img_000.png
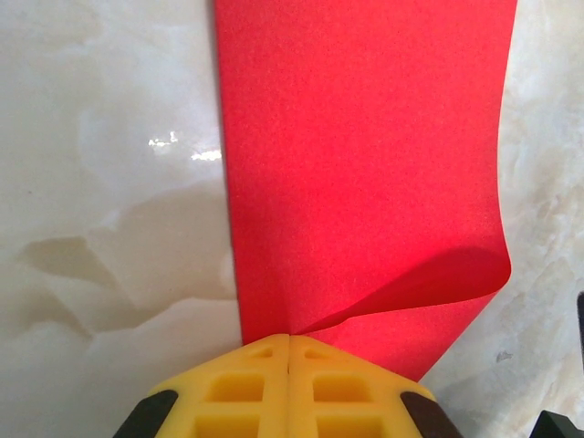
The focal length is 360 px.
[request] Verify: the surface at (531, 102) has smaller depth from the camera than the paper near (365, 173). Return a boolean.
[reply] False
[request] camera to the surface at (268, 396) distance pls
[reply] Approximately 2.5 in
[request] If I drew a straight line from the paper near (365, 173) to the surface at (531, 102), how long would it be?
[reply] Approximately 3.1 in
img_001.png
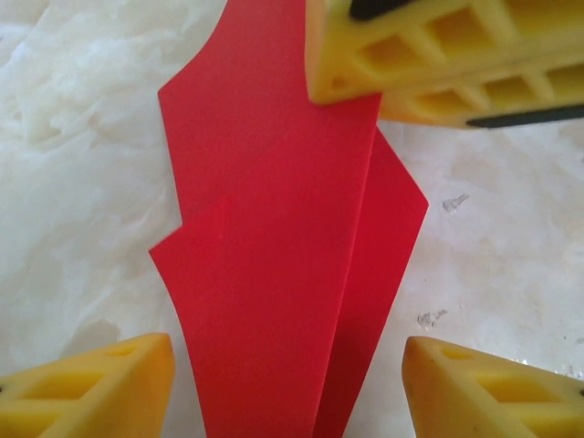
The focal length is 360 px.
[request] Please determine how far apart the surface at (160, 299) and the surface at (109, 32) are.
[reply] Approximately 5.8 in
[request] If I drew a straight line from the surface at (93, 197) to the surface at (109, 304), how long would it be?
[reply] Approximately 1.9 in
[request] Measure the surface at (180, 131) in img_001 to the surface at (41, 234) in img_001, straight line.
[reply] Approximately 2.8 in
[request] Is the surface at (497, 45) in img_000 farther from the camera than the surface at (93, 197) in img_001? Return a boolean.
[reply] False
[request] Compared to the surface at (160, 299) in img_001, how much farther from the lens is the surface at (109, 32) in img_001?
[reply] Approximately 2.0 in
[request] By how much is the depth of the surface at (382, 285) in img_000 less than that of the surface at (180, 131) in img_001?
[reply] 2.1 in
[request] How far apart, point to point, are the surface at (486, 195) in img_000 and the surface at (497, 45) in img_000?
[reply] Approximately 1.9 in
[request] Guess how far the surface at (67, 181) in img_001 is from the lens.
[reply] Approximately 6.1 in
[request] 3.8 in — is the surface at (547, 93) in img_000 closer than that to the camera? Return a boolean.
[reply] False
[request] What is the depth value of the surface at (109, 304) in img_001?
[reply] Approximately 5.3 in
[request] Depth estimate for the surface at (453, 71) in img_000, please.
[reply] Approximately 4.0 in
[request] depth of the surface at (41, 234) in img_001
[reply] Approximately 5.7 in
